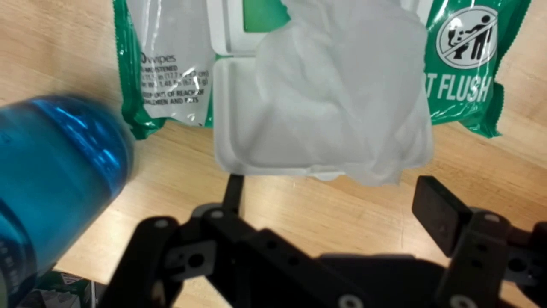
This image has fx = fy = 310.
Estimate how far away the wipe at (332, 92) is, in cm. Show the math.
True span ~ 8.0 cm
Edges: (259, 92), (424, 92)
Apparent span = 424 - 259 = 165 px
Distance = focal length * true span / apparent span = 310 * 8.0 / 165 = 15.0 cm
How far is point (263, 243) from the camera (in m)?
0.092
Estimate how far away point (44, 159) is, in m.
0.167
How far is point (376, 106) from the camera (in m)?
0.140
